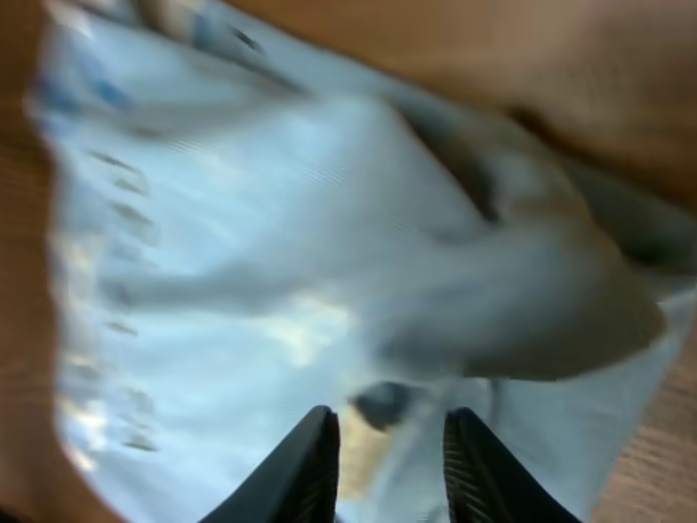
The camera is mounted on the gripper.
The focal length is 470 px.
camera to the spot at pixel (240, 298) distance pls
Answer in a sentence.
Looking through the camera, the spot at pixel (240, 298) is about 194mm away.
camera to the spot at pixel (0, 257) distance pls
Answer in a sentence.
Looking through the camera, the spot at pixel (0, 257) is about 300mm away.
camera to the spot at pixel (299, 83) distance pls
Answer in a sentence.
Looking through the camera, the spot at pixel (299, 83) is about 153mm away.
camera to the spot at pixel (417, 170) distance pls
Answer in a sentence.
Looking through the camera, the spot at pixel (417, 170) is about 137mm away.
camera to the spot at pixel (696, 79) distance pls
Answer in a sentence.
Looking through the camera, the spot at pixel (696, 79) is about 102mm away.
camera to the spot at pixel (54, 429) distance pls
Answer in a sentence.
Looking through the camera, the spot at pixel (54, 429) is about 344mm away.
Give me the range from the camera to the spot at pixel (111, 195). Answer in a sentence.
From the viewpoint of this photo, the spot at pixel (111, 195) is 214mm away.
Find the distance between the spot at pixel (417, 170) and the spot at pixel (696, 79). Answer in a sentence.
The vector from the spot at pixel (417, 170) to the spot at pixel (696, 79) has a length of 72mm.
